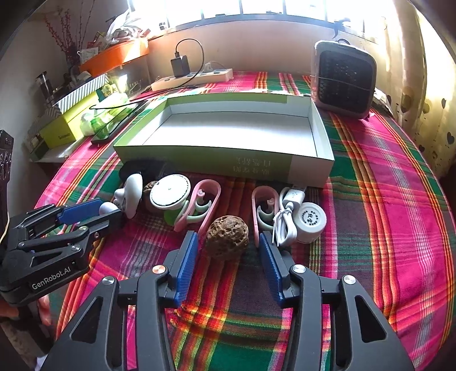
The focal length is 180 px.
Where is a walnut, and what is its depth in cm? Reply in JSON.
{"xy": [227, 240], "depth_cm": 10.5}
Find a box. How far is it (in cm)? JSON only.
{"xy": [266, 135], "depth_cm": 21.0}
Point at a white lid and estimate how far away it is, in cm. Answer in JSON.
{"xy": [171, 189], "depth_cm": 13.0}
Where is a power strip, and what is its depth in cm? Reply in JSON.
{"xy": [217, 75], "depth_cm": 39.4}
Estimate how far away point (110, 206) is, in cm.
13.7
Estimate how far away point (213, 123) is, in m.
0.245
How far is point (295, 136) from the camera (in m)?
0.204
